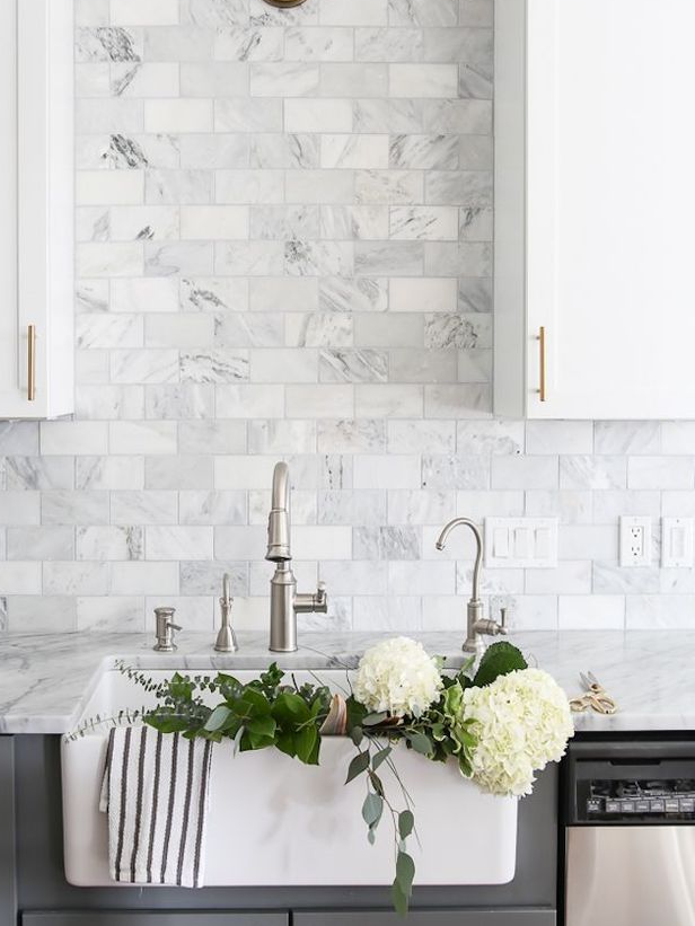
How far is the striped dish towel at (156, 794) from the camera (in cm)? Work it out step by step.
Edge pixels: (143, 723), (128, 886)
Real size ≈ 26.2 cm
Size in pixels = √((143 - 128)² + (886 - 723)²) = 164 px
Focal length ≈ 1020 px
Distance from the camera = focal length × real size / size in pixels = 1020 × 26.2 / 164 = 163.0 cm
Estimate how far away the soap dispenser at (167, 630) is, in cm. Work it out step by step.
Edge pixels: (167, 607), (167, 652)
Real size ≈ 9.9 cm
Size in pixels = 652 - 607 = 45 px
Distance from the camera = focal length × real size / size in pixels = 1020 × 9.9 / 45 = 224.4 cm
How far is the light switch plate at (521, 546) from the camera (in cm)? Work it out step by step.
Edge pixels: (484, 542), (558, 542)
Real size ≈ 17.2 cm
Size in pixels = 558 - 484 = 74 px
Distance from the camera = focal length × real size / size in pixels = 1020 × 17.2 / 74 = 237.1 cm
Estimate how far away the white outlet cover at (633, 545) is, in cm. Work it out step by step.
Edge pixels: (635, 516), (635, 567)
Real size ≈ 11.9 cm
Size in pixels = 567 - 516 = 51 px
Distance from the camera = focal length × real size / size in pixels = 1020 × 11.9 / 51 = 238.0 cm
